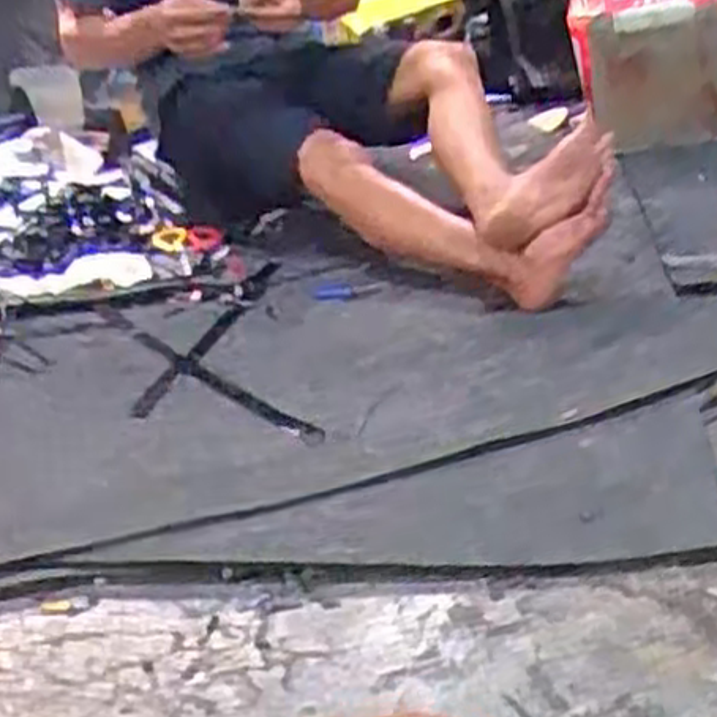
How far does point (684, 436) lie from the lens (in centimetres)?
111.7

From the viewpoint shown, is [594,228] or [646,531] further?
[594,228]

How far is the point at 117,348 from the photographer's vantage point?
1432 mm

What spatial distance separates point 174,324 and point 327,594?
0.68 meters

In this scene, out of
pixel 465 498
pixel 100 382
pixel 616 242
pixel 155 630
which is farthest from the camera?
pixel 616 242

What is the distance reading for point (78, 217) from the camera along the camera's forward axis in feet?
6.01

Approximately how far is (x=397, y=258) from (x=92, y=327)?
42.9 cm

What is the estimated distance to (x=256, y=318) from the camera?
1.58 m

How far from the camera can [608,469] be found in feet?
3.57

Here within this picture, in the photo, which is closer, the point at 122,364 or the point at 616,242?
the point at 122,364

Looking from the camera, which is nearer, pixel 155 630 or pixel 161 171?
pixel 155 630

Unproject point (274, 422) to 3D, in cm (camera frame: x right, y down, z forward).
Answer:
(-9.1, 7.1, 123.6)

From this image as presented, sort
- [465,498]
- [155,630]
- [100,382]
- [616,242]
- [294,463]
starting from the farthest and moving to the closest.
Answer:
[616,242], [100,382], [294,463], [465,498], [155,630]

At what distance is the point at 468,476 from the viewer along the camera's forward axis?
3.578 ft

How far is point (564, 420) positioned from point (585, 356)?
144 mm

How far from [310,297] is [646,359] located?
1.892 ft

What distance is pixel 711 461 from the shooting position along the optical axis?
1.08 metres

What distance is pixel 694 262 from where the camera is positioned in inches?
56.18

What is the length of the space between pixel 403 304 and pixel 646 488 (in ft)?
1.77

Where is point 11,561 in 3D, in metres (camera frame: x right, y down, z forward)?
(-0.307, 0.182, 1.021)

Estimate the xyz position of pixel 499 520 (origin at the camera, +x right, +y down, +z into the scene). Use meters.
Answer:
(0.135, 0.155, 1.044)

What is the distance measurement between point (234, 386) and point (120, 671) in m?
0.48

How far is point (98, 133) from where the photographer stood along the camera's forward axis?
6.759ft
